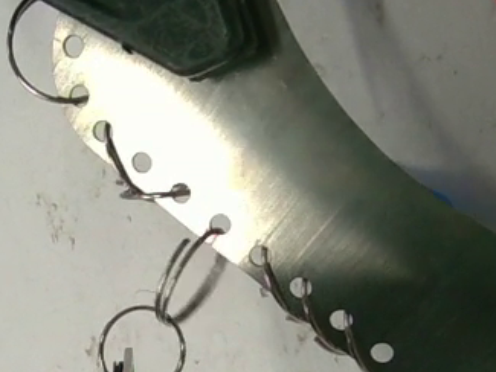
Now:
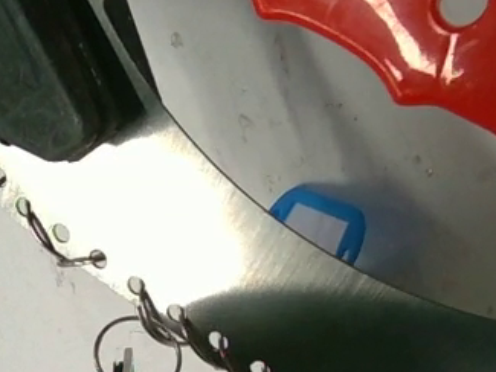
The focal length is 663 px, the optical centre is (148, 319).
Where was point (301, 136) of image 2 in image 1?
[385, 87]
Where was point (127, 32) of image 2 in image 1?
moved
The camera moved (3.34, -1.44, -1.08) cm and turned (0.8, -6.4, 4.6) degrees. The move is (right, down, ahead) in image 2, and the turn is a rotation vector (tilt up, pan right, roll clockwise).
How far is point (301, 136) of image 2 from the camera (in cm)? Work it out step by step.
In image 1: (385, 87)
Lens distortion: small
Without the rotation = (385, 87) rotated by (-0.8, 6.4, -4.6) degrees = (451, 65)
Shift in x = 451 - 301 = 150 px
Pixels from centre = 451 - 148 = 303 px
Depth = (focal length * move right - pixels from centre * move ahead) / shift = (663 * 3.34 - 303 * (-1.08)) / 150 = (2214.42 - (-327.24)) / 150 = 2541.66 / 150 = 16.9 cm
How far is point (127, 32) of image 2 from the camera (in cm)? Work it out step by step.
In image 1: it moved, so can't triangulate
Estimated depth ≈ 11.9 cm
